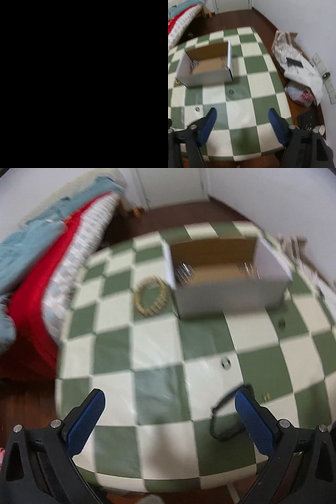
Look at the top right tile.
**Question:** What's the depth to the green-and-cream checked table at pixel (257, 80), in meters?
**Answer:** Roughly 0.283 m

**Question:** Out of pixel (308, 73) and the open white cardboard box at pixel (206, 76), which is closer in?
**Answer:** The open white cardboard box at pixel (206, 76)

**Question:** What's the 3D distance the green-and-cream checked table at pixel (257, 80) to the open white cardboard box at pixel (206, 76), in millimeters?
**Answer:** Roughly 158 mm

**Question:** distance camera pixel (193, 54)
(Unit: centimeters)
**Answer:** Roughly 27.2 cm

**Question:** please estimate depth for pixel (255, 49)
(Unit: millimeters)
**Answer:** Roughly 346 mm

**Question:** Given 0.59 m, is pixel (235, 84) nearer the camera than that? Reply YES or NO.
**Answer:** YES

